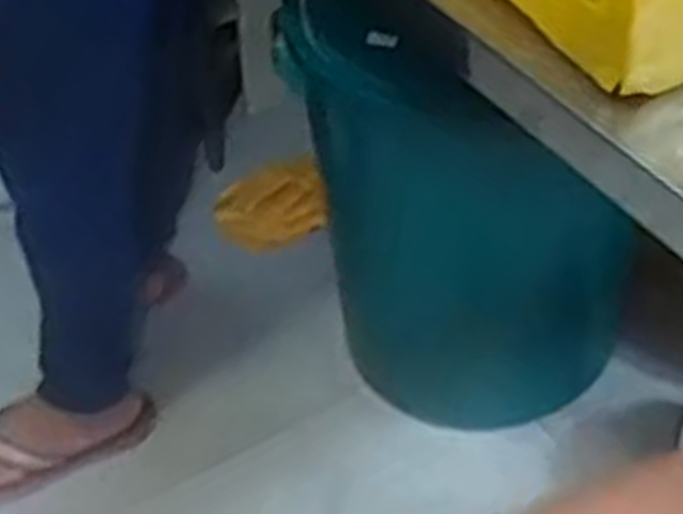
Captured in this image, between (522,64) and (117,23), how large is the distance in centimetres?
54.1

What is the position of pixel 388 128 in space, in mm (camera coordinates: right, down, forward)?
(49, -131, 1278)

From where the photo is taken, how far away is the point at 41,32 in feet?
4.324

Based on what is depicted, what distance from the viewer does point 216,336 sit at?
1727 millimetres

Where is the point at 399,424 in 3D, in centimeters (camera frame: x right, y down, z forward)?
(7.3, 20.4, 156.1)

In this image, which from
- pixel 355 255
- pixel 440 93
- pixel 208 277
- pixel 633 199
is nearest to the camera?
pixel 633 199

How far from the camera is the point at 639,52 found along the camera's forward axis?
867 millimetres

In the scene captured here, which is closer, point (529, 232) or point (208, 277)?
point (529, 232)

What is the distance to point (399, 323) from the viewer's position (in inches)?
59.12

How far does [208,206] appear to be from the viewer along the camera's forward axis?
191.1cm

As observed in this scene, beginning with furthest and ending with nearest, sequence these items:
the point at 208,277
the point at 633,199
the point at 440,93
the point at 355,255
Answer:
the point at 208,277 → the point at 355,255 → the point at 440,93 → the point at 633,199

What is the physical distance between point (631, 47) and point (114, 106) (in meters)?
0.693

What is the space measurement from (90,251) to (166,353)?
224 mm

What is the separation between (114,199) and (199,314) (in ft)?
1.006

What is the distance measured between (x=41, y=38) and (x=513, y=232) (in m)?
0.535

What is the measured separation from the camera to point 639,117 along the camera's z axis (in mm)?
892

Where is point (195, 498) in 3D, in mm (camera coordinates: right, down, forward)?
(-167, 279, 1512)

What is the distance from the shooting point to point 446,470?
1545 mm

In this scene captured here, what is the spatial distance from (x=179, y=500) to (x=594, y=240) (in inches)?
22.90

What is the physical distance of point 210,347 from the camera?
1.707m

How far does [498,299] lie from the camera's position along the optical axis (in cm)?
141.6

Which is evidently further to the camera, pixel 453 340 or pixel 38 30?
pixel 453 340

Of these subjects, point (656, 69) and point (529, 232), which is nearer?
point (656, 69)
